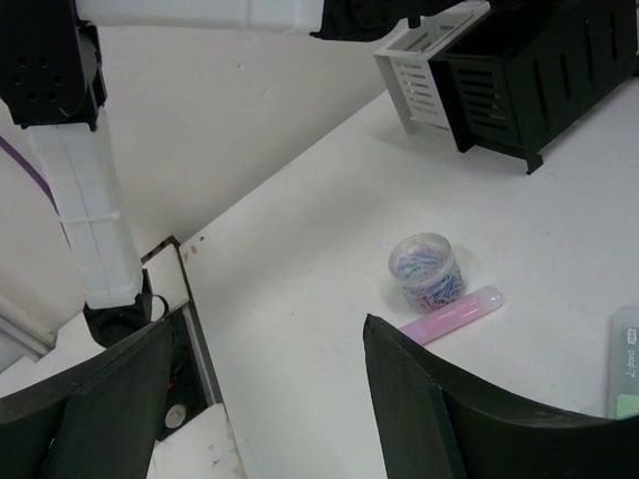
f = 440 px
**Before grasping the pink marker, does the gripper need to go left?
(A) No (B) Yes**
A

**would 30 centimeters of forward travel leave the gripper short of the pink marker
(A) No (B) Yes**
A

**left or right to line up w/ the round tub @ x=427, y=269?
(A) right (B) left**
A

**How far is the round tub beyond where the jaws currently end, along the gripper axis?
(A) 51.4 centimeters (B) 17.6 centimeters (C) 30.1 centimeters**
B

